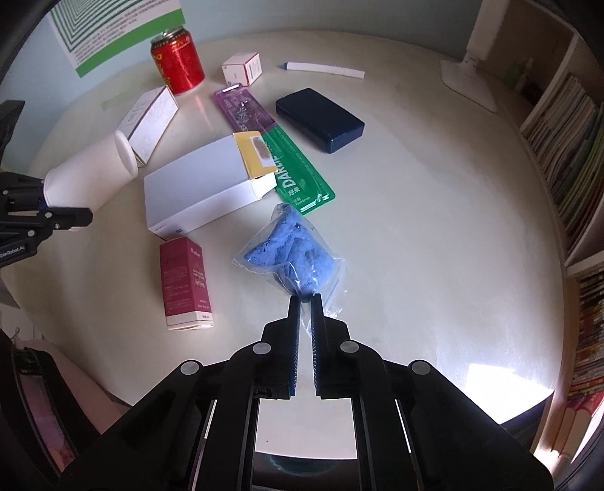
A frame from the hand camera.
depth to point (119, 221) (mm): 198
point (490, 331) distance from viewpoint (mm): 151
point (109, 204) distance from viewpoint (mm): 207
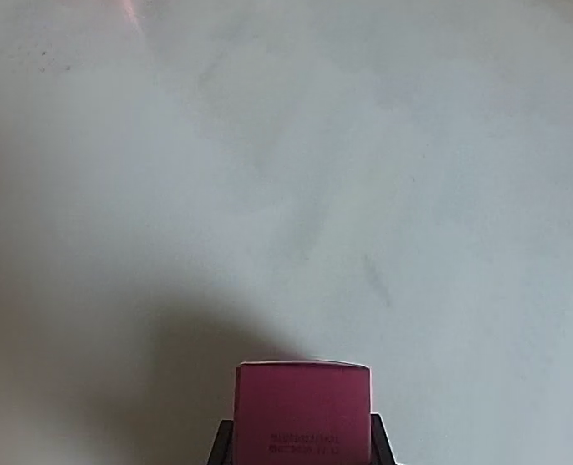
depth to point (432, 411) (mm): 122
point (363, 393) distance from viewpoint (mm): 97
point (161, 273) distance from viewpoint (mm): 145
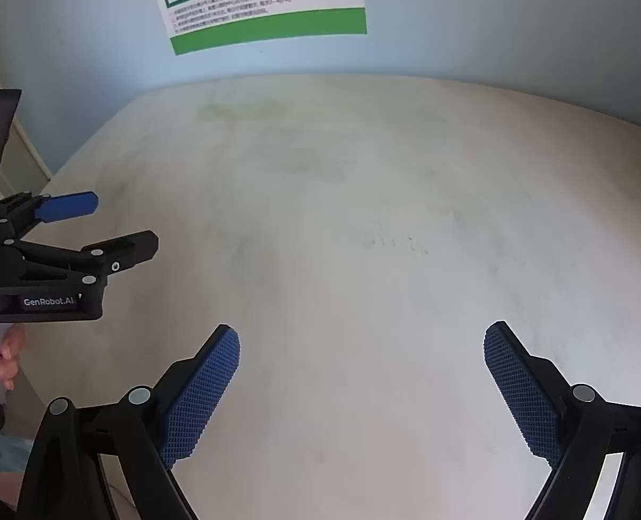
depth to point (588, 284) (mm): 214
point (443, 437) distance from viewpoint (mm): 182
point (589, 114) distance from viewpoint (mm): 354
